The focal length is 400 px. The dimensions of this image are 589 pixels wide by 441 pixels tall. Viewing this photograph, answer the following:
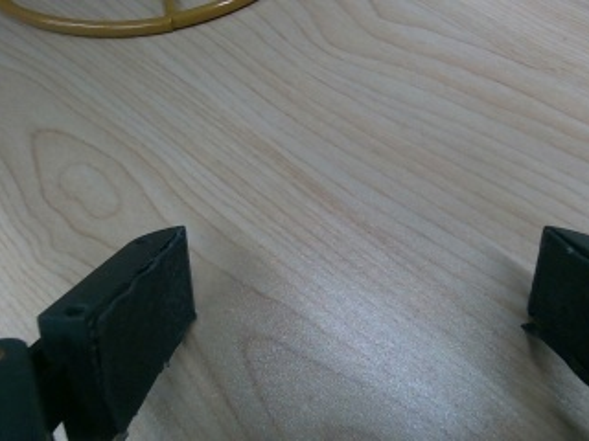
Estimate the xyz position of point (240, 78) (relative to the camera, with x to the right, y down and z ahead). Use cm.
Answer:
(-1.8, -4.9, 14.0)

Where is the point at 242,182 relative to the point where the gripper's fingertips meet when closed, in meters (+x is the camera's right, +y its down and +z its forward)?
(-0.033, -0.018, 0.008)

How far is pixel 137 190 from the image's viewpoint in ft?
0.40

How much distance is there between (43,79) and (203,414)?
0.417 feet

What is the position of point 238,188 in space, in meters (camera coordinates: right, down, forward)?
(-0.016, -0.009, 0.118)

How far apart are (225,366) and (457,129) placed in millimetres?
96

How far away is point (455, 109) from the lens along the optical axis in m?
0.13

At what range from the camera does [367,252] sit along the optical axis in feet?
0.35

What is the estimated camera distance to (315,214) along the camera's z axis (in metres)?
0.11

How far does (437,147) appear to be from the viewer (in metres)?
0.12

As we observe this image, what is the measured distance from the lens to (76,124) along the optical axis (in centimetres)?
13.5

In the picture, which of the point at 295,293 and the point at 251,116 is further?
the point at 251,116

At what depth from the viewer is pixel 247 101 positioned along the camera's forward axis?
13.4 centimetres

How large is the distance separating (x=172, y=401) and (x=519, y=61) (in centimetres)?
15.1

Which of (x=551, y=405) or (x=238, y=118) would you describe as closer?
(x=551, y=405)

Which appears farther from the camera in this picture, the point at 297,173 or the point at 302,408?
the point at 297,173

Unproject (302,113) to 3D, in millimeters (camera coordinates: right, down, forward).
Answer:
(3, -35, 130)

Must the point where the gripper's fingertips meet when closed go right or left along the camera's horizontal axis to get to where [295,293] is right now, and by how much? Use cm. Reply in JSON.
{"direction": "left", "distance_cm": 1.8}

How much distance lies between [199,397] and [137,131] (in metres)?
0.08

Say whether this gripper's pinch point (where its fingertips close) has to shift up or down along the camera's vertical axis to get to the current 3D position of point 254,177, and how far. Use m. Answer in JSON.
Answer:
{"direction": "up", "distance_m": 0.019}

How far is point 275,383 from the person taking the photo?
92 millimetres

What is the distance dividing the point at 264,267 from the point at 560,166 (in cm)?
9.2

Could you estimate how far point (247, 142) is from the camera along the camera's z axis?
126 mm

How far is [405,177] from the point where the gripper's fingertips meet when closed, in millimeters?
25

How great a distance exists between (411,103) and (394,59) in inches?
0.84

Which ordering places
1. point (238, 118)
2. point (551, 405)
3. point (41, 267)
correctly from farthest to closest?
point (238, 118) > point (41, 267) > point (551, 405)

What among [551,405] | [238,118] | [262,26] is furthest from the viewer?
[262,26]
